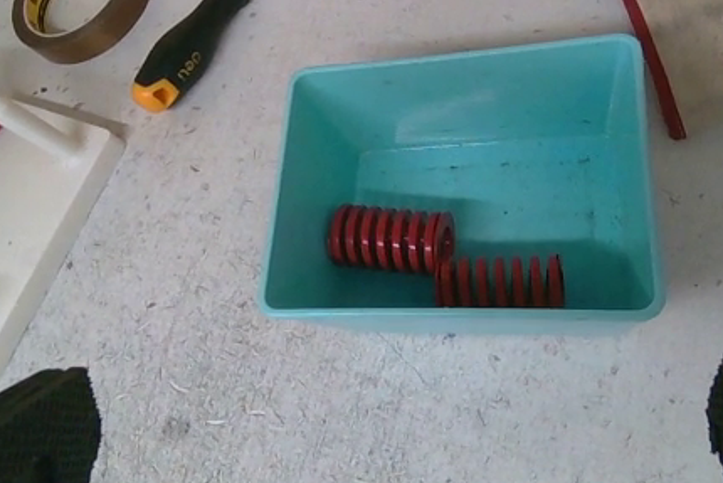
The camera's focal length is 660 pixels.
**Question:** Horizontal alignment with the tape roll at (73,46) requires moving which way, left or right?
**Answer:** left

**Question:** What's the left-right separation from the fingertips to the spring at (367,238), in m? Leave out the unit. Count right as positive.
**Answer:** -0.011

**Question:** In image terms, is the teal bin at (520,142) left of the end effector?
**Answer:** nope

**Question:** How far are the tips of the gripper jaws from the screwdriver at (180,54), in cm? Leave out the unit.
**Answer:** 32.2

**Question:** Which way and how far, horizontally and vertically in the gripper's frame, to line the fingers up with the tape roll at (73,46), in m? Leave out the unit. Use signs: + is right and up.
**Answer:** [-0.209, -0.047]

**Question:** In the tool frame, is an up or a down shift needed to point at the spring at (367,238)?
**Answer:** down

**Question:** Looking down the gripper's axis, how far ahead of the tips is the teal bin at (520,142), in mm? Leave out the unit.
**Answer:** 219

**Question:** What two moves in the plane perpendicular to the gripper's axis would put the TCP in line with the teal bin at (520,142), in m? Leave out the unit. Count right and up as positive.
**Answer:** [0.061, -0.059]

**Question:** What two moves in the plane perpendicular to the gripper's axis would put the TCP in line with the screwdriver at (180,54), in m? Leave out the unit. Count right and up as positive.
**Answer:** [-0.124, -0.039]

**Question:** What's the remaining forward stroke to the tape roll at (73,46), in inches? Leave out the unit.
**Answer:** 13.3

